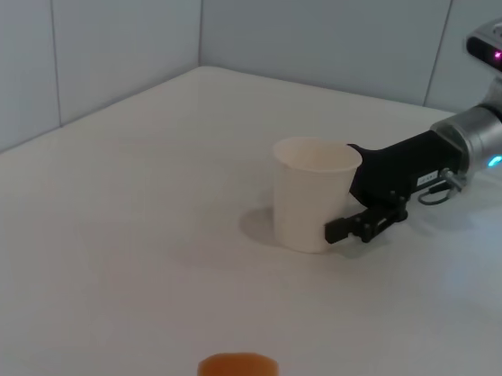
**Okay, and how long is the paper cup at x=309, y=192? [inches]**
Approximately 3.8 in.

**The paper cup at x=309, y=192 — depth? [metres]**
Approximately 0.420 m.

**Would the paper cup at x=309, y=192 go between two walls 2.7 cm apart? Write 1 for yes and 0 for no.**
0

